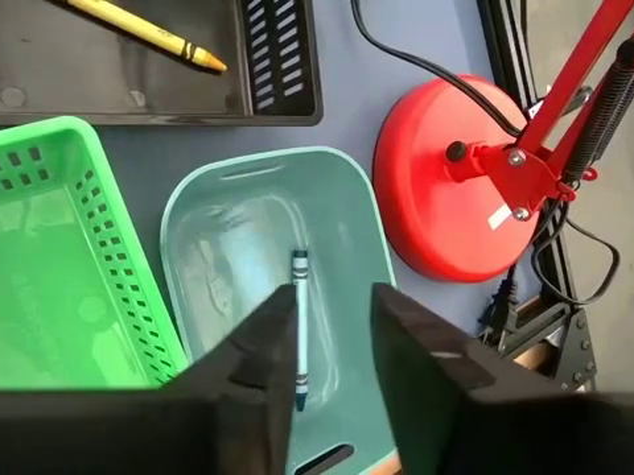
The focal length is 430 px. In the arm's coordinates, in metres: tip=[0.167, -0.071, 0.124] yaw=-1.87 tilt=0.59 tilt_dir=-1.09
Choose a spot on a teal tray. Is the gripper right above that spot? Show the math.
Teal tray: pixel (205, 238)
Spot straight below the gripper: (205, 279)
Gap right in the image ≈ 0.000 m
Gap up in the image ≈ 0.022 m
Image right, in the arm's axes = (cos(yaw), sin(yaw)) = (cos(-1.87), sin(-1.87)) = (-0.295, -0.956)
Image up, in the arm's axes = (-sin(yaw), cos(yaw)) = (0.956, -0.295)
Move = gap right × image right + gap up × image up = 0.000 × (-0.295, -0.956) + 0.022 × (0.956, -0.295) = (0.021, -0.006) m
Target = tip + move = (0.167, -0.071) + (0.021, -0.006) = (0.188, -0.077) m
Distance to move = √(0.021² + (-0.006)²) = 0.022 m
Lined up (within 0.02 m)? 0.022 ≥ 0.02, so no
